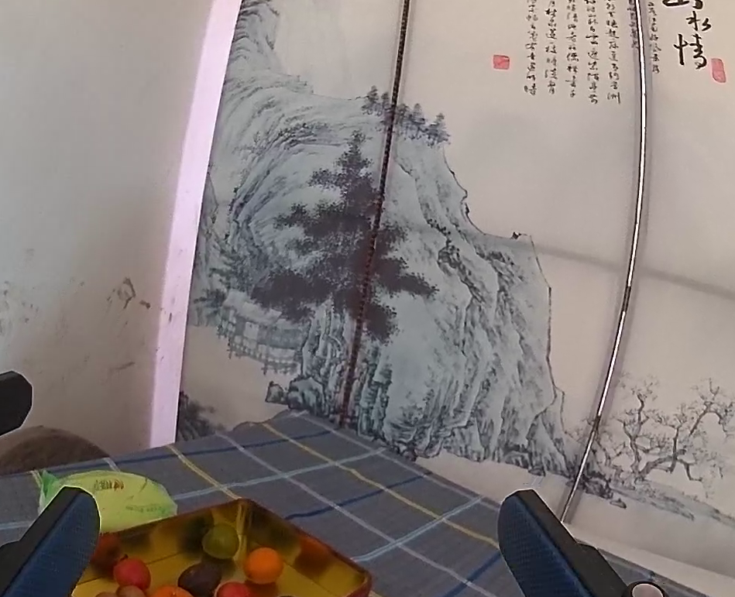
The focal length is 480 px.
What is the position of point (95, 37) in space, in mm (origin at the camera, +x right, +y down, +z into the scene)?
(-607, -647, 877)

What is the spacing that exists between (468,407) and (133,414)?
0.883 m

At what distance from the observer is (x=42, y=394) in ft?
3.023

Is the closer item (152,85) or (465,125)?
(465,125)

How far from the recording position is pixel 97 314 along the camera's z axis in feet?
3.399

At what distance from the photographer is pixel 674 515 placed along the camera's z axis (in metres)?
0.650

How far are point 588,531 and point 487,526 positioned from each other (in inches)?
11.52

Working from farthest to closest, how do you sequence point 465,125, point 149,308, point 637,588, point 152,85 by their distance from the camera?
point 149,308, point 152,85, point 465,125, point 637,588

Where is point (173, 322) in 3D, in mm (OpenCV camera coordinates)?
(-514, 58, 1196)

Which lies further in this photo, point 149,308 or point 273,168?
point 149,308

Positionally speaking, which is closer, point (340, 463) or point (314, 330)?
point (340, 463)

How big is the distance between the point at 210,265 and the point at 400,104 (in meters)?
0.594

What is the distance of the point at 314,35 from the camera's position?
3.317 ft

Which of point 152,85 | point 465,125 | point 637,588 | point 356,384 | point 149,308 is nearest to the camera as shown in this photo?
point 637,588

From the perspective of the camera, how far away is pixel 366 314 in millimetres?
953

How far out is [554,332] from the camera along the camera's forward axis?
80.2 centimetres

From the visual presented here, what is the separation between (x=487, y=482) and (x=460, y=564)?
36.3 centimetres

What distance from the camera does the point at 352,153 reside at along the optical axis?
0.969 m

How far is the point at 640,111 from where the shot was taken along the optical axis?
0.733 metres

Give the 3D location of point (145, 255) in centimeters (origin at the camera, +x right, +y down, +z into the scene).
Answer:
(-56.2, -12.1, 113.0)

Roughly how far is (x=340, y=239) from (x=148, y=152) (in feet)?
1.832

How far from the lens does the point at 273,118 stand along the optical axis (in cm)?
105.4

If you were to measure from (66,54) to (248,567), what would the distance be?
1092 mm
